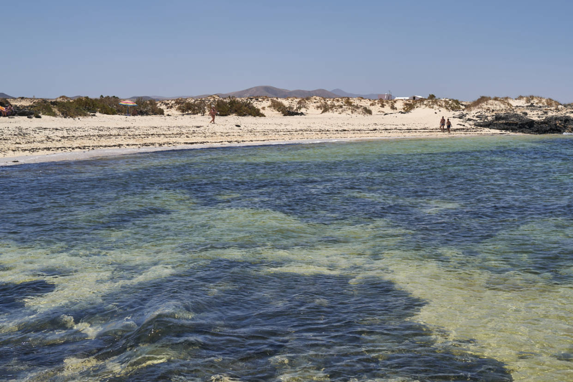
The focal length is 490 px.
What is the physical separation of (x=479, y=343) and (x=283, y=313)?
7.85ft

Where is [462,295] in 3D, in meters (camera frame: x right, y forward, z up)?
(2.49, 6.68, -1.48)

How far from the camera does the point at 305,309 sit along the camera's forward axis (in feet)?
20.9

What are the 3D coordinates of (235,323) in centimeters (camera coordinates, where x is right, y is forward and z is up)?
(-60, 599, -160)

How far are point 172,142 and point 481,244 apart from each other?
23.3 metres

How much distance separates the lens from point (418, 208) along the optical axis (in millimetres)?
12778

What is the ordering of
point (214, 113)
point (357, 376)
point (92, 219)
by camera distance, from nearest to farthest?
point (357, 376) → point (92, 219) → point (214, 113)

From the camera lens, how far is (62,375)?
492 cm

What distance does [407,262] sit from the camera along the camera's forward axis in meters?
8.26

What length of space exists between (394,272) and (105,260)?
489 cm

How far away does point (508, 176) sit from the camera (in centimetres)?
1840

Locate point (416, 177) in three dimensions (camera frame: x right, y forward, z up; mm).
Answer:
(4931, 18161, 515)

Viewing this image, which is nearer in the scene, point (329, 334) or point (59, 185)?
point (329, 334)

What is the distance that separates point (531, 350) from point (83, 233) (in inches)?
348

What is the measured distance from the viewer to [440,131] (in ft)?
133

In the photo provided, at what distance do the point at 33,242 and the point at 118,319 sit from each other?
15.3ft

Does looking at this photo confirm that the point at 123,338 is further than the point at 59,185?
No

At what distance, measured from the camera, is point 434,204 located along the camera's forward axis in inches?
520

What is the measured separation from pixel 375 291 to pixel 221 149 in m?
22.3

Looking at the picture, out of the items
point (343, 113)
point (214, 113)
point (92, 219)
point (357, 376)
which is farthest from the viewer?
point (343, 113)

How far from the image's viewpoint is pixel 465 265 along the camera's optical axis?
802cm

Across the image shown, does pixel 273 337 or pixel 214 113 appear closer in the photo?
pixel 273 337

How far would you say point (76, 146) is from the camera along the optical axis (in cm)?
2668
